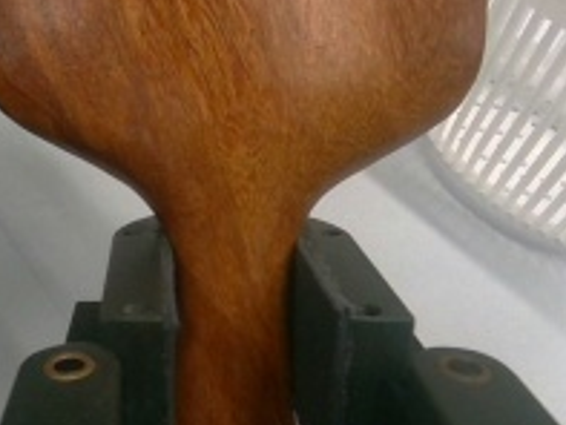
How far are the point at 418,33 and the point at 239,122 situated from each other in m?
0.026

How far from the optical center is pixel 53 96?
7.7cm

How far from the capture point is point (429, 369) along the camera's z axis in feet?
0.241

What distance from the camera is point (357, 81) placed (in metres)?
0.088

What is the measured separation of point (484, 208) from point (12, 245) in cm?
19.1

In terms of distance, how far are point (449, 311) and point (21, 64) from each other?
0.664 feet

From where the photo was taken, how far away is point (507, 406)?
68 millimetres

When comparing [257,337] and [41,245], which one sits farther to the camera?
[41,245]

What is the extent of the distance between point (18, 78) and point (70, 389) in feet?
0.131

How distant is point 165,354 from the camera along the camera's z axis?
7.0 cm

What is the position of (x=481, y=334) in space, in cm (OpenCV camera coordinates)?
(7.1, 4.5, 24.3)

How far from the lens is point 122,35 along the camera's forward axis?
0.079 metres

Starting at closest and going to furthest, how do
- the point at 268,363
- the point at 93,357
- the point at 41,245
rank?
1. the point at 93,357
2. the point at 268,363
3. the point at 41,245

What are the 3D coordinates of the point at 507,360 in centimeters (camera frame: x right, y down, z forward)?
(7.8, 5.3, 23.9)

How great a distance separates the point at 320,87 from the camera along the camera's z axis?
87mm

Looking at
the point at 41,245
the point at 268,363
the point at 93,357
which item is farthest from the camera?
the point at 41,245

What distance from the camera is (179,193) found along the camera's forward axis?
0.086 meters

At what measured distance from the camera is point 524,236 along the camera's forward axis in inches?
10.65

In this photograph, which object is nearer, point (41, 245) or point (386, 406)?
point (386, 406)

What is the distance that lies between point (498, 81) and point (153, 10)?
0.619ft

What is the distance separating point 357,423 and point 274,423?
0.014 metres

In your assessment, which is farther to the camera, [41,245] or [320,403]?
[41,245]

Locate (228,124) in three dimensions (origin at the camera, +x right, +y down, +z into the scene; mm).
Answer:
(-8, -12, 85)
